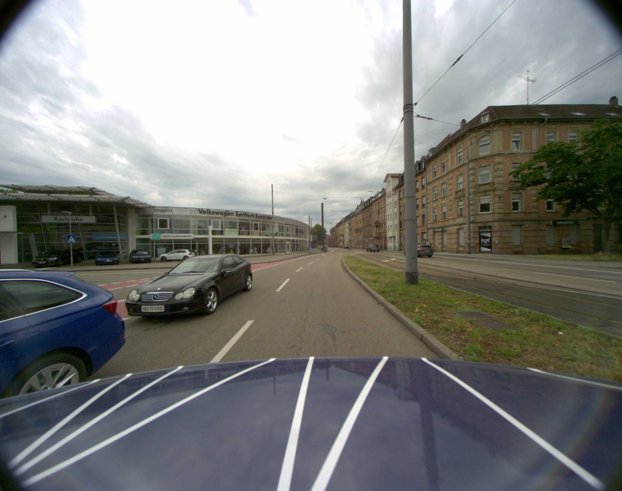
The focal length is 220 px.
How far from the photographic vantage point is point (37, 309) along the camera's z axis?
211 cm

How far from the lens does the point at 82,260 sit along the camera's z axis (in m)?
25.1

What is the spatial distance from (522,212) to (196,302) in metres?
33.9

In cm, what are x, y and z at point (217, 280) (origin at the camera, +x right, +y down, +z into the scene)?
(-250, 85, 577)

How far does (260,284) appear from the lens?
32.4ft

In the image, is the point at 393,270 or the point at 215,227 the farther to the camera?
the point at 215,227

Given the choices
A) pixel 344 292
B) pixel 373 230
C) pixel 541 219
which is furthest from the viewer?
pixel 373 230

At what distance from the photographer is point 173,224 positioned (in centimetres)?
2960

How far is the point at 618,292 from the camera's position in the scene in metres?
7.10

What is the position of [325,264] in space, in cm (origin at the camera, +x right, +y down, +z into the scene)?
(121, 146, 1960)

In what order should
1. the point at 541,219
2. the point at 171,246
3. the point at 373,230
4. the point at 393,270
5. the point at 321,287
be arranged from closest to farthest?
the point at 321,287 → the point at 393,270 → the point at 541,219 → the point at 171,246 → the point at 373,230

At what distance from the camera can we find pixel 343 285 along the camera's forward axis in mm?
8883

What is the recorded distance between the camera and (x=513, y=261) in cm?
1857

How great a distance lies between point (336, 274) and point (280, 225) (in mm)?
36430

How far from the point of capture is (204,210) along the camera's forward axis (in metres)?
31.3

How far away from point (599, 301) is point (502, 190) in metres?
25.1

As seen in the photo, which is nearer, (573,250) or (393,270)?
(393,270)

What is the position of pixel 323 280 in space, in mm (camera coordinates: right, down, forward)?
(544, 1558, 10401)

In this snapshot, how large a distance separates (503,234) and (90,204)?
1858 inches

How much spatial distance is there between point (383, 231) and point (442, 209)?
88.1 feet

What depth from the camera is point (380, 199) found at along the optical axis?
6191 cm

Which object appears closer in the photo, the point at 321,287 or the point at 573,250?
the point at 321,287

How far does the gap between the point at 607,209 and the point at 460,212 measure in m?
11.9
